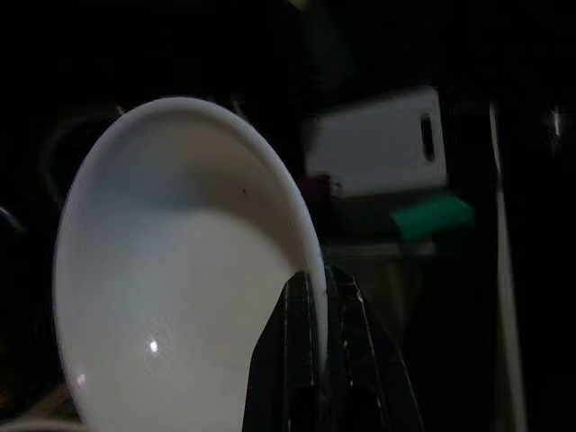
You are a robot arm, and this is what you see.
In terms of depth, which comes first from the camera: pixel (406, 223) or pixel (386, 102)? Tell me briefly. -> Pixel (406, 223), it seems.
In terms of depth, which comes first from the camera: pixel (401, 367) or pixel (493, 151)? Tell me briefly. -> Pixel (401, 367), it seems.
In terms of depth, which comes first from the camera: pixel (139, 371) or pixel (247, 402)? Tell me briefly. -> Pixel (247, 402), it seems.
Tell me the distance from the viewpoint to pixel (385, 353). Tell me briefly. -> Close to 7.2 cm.
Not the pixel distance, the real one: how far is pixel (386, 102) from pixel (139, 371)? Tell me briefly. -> They're about 78.4 cm apart.
